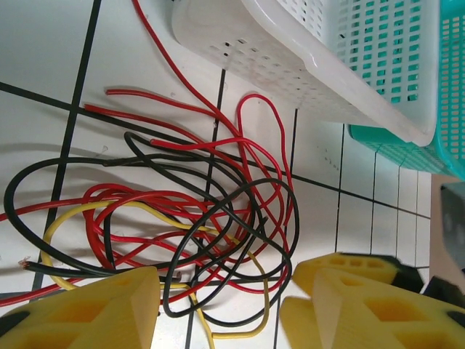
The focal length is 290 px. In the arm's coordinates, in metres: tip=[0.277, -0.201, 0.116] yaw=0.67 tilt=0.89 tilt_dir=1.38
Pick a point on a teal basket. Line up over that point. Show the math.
Teal basket: at (443, 156)
Spot straight below the gripper: (115, 243)
Error right in the picture: about 0.278 m
Error up in the picture: about 0.066 m
Picture right, in the arm's axes = (cos(yaw), sin(yaw)) = (cos(0.67), sin(0.67)) = (0.784, 0.621)
Picture up, in the arm's axes = (-sin(yaw), cos(yaw)) = (-0.621, 0.784)
Move = error right * picture right + error up * picture up = 0.278 * (0.784, 0.621) + 0.066 * (-0.621, 0.784) = (0.177, 0.224) m
Target = tip + move = (0.277, -0.201) + (0.177, 0.224) = (0.454, 0.023) m
Length of the move = sqrt(0.177^2 + 0.224^2) = 0.285 m
Lined up before moving (within 0.02 m)? 0.285 >= 0.02, so no
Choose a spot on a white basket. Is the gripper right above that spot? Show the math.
White basket: at (252, 38)
Spot straight below the gripper: (115, 243)
Error right in the picture: about 0.045 m
Error up in the picture: about 0.113 m
Picture right, in the arm's axes = (cos(yaw), sin(yaw)) = (cos(0.67), sin(0.67)) = (0.784, 0.621)
Picture up, in the arm's axes = (-sin(yaw), cos(yaw)) = (-0.621, 0.784)
Move = error right * picture right + error up * picture up = 0.045 * (0.784, 0.621) + 0.113 * (-0.621, 0.784) = (-0.035, 0.117) m
Target = tip + move = (0.277, -0.201) + (-0.035, 0.117) = (0.242, -0.084) m
Length of the move = sqrt((-0.035)^2 + 0.117^2) = 0.122 m
Lined up (within 0.02 m)? 0.122 >= 0.02, so no
